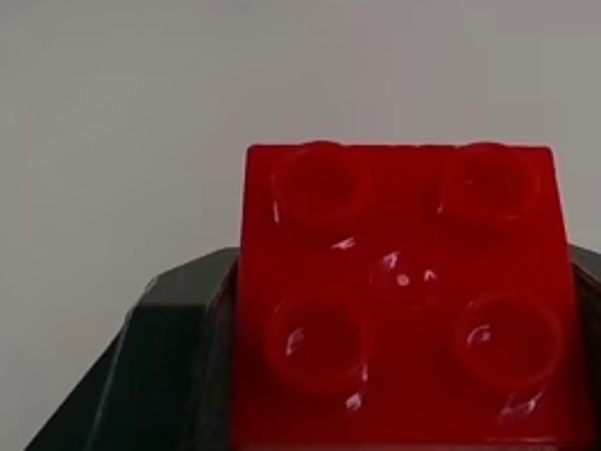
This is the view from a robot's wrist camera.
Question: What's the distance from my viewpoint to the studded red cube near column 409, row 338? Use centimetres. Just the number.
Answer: 8.1

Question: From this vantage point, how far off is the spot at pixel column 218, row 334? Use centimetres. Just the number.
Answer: 7.6

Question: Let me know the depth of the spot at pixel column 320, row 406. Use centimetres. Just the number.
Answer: 7.9

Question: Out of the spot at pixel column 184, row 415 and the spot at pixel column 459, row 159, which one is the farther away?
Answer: spot at pixel column 459, row 159

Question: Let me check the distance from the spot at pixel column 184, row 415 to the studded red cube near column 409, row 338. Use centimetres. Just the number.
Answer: 2.4

